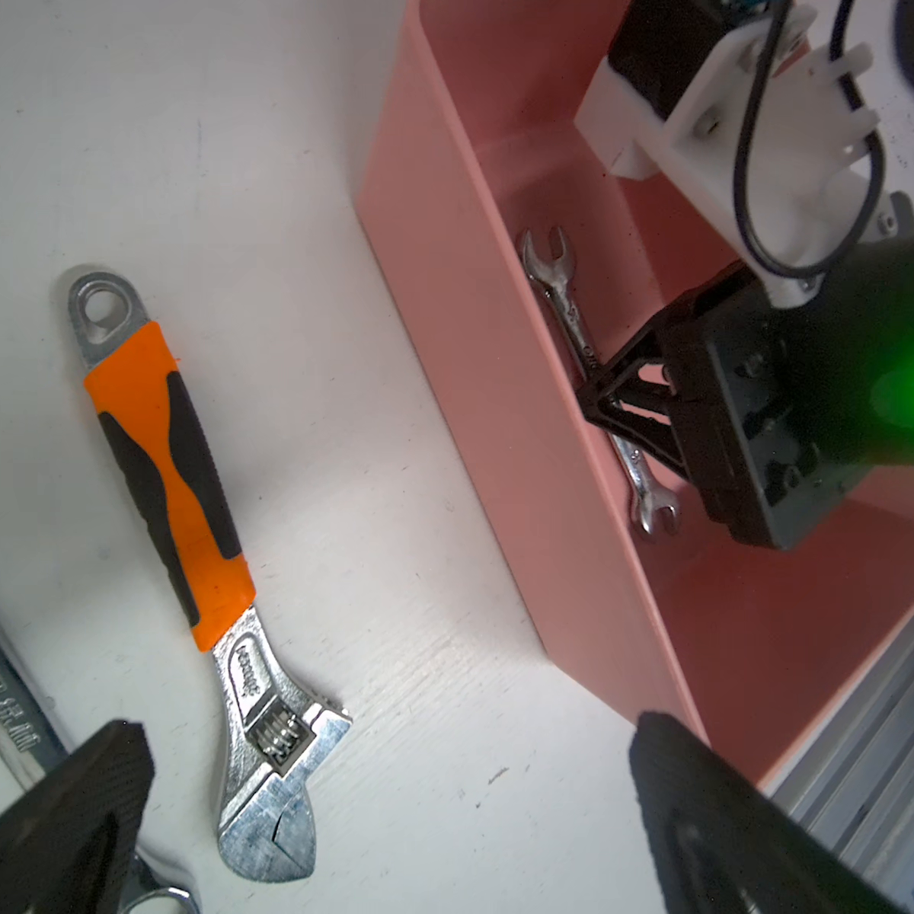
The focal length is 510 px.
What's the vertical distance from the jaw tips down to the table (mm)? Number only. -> 102
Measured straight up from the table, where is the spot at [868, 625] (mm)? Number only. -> 77
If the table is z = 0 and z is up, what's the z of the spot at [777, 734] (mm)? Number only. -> 77
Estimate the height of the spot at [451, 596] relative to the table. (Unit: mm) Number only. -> 0
